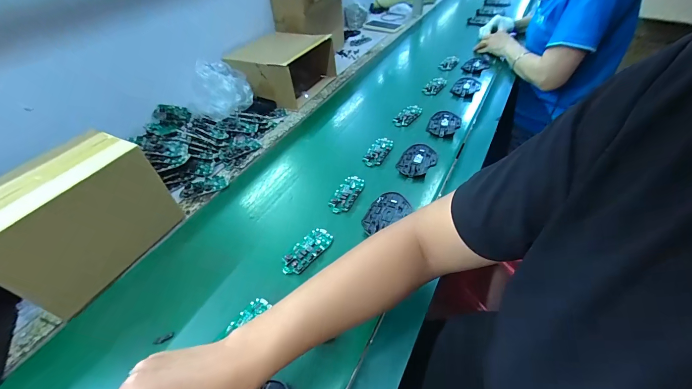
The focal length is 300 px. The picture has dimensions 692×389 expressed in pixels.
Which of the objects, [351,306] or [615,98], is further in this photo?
[351,306]

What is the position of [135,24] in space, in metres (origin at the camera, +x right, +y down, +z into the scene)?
(-0.994, -0.805, 1.416)

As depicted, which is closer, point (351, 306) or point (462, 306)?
point (351, 306)

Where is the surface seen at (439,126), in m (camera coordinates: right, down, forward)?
(0.231, -0.168, 0.739)

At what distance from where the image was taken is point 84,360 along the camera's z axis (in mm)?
430

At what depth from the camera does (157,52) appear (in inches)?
60.01

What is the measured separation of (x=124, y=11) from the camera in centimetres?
137.4

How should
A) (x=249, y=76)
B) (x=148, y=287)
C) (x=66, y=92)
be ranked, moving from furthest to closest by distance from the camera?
1. (x=66, y=92)
2. (x=249, y=76)
3. (x=148, y=287)

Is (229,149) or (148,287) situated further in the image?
(229,149)

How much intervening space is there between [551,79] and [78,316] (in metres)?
1.108

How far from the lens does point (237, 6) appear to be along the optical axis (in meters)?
1.238

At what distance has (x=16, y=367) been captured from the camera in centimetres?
40.4

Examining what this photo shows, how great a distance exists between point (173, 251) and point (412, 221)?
0.406 metres

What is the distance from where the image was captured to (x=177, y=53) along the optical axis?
5.044 ft

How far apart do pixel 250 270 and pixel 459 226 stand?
37.7cm

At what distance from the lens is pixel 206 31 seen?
4.578ft

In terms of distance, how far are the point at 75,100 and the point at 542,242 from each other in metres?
2.291

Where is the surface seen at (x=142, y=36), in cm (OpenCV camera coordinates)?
(-99.8, -77.5, 146.6)

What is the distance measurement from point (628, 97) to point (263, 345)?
1.145 feet

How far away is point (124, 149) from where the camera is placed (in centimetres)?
45.5

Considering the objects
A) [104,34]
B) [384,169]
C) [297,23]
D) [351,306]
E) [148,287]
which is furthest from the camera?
[104,34]

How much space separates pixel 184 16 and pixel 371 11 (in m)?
0.853

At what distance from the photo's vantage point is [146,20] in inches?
54.73
